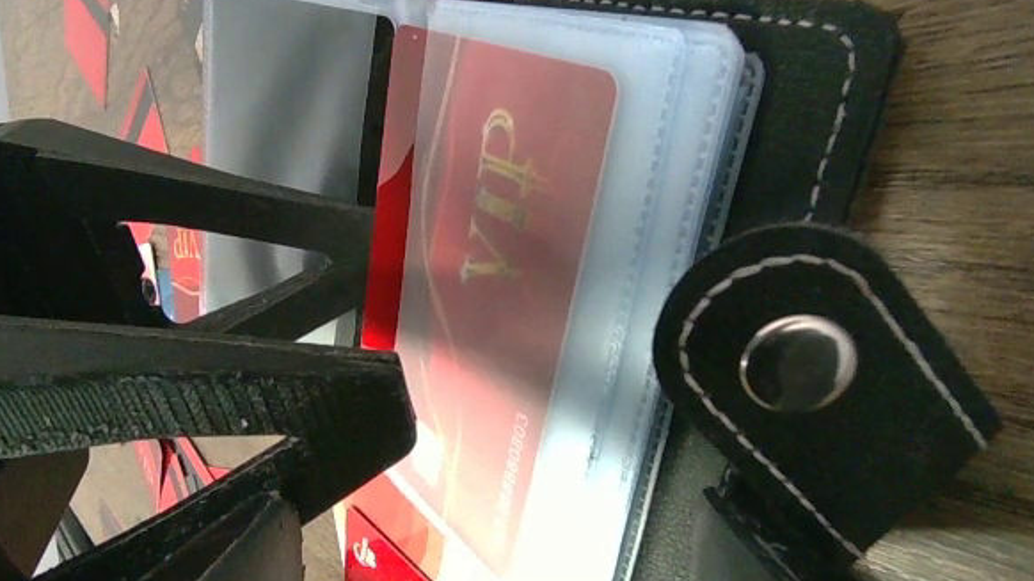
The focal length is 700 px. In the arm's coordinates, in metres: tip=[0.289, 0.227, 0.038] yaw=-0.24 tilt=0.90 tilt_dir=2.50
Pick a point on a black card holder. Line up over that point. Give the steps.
Black card holder: pixel (828, 50)
Where the gripper would land: (569, 507)
Error right in the picture ≈ 0.032 m
Error up in the picture ≈ 0.062 m
Picture right, in the arm's axes = (cos(yaw), sin(yaw)) = (cos(-0.24), sin(-0.24)) = (0.971, -0.238)
Picture up, in the arm's axes = (-sin(yaw), cos(yaw)) = (0.238, 0.971)
Move = error right × picture right + error up × picture up = 0.032 × (0.971, -0.238) + 0.062 × (0.238, 0.971) = (0.046, 0.053) m
New position = tip + move = (0.289, 0.227) + (0.046, 0.053) = (0.335, 0.280) m
Length of the move = √(0.046² + 0.053²) = 0.070 m
Lined up to begin with (within 0.02 m)? 0.070 ≥ 0.02, so no
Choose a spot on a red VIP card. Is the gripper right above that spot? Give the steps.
Red VIP card: pixel (516, 121)
Where the gripper would land: (569, 507)
Error right in the picture ≈ -0.009 m
Error up in the picture ≈ 0.058 m
Picture right, in the arm's axes = (cos(yaw), sin(yaw)) = (cos(-0.24), sin(-0.24)) = (0.971, -0.238)
Picture up, in the arm's axes = (-sin(yaw), cos(yaw)) = (0.238, 0.971)
Move = error right × picture right + error up × picture up = -0.009 × (0.971, -0.238) + 0.058 × (0.238, 0.971) = (0.005, 0.058) m
New position = tip + move = (0.289, 0.227) + (0.005, 0.058) = (0.294, 0.285) m
Length of the move = √(0.005² + 0.058²) = 0.058 m
Lined up (within 0.02 m)? 0.058 ≥ 0.02, so no
